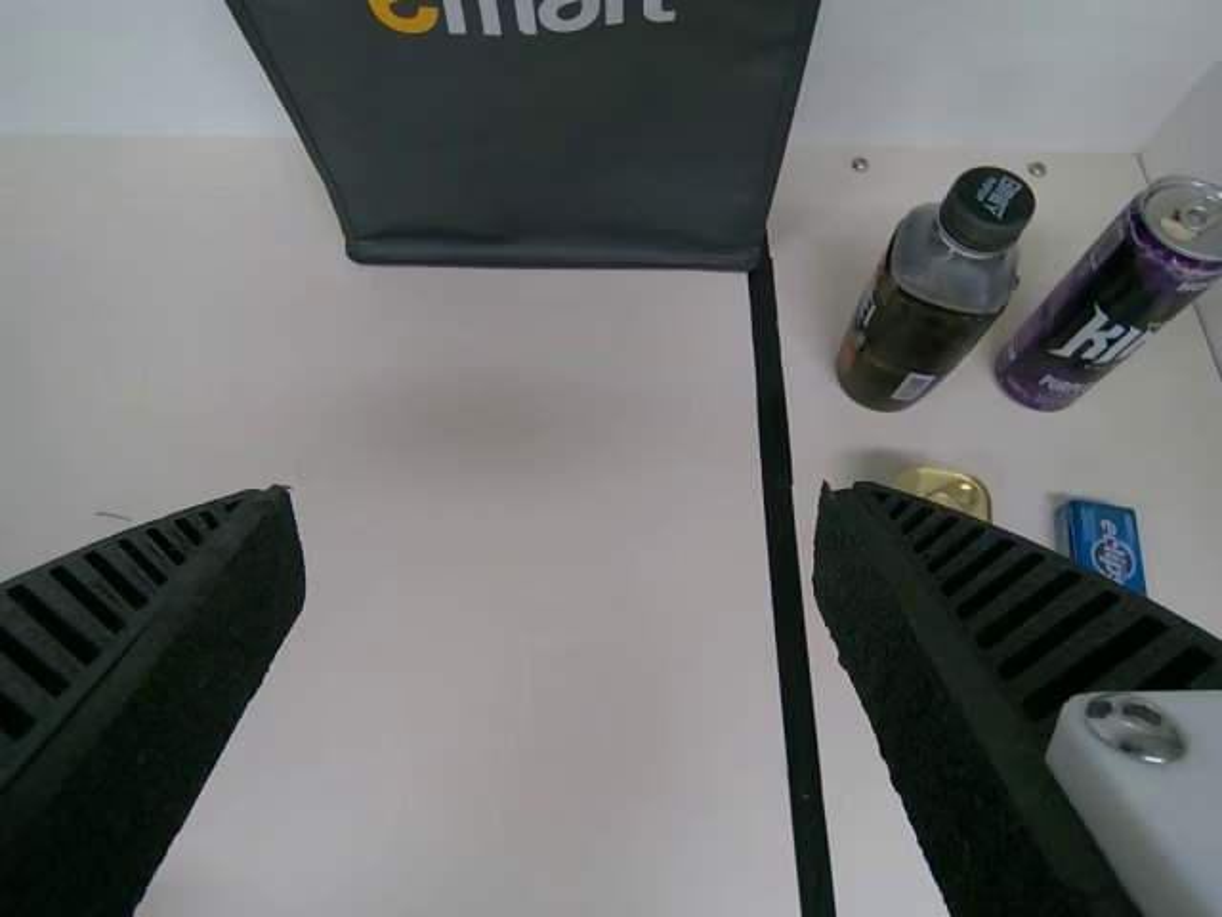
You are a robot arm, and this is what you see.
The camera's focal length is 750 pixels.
Would you mind estimating how wide the bottle located at (930, 291) is?
a) 66 millimeters
b) 37 millimeters
a) 66 millimeters
Please give distance of the small blue box located at (1102, 545) from the black strip located at (787, 575).
a) 181 millimeters
b) 91 millimeters
a) 181 millimeters
Q: distance between the bottle located at (930, 291) and the purple can located at (1112, 304)?
a) 189 millimeters
b) 636 millimeters
c) 103 millimeters
d) 346 millimeters
c) 103 millimeters
From where this photo was taken, how far away is the bottle located at (930, 291)?
a) 390 millimeters
b) 726 millimeters
a) 390 millimeters
